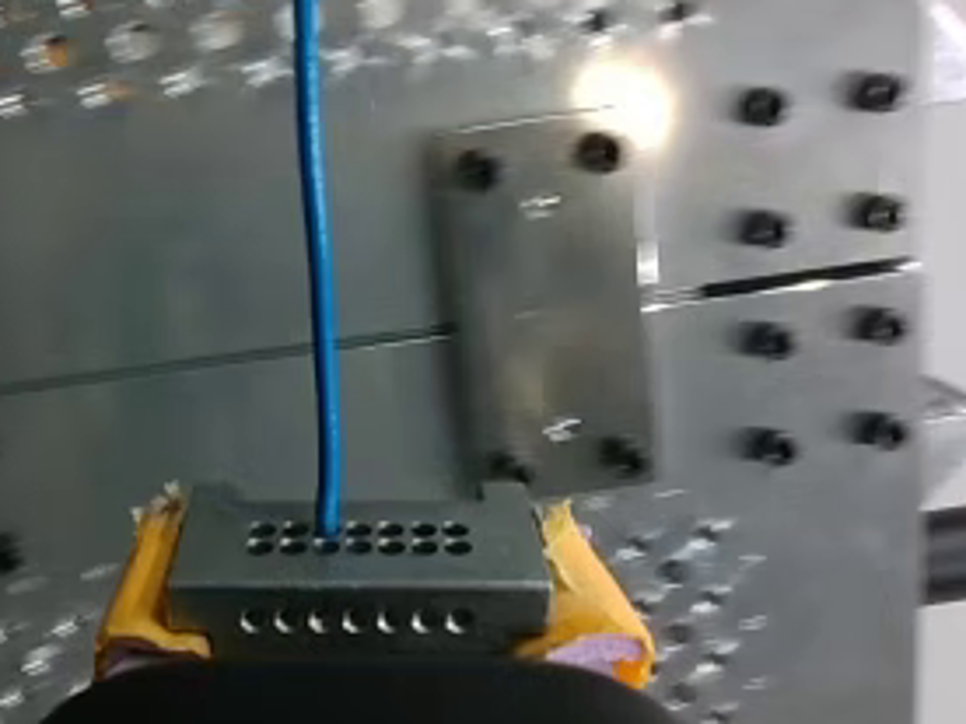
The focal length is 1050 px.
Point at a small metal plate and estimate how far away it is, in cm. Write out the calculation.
Pixel: (537, 190)
Edges: (458, 313), (640, 299)
Span in pixels = sqrt((640 - 458)^2 + (313 - 299)^2) = 183 px
Physical span: about 4.6 cm
Depth = focal length * physical span / span in pixels = 1050 * 4.6 / 183 = 26.4 cm
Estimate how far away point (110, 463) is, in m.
0.281
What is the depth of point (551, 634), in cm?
11.3
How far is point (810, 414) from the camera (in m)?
0.286
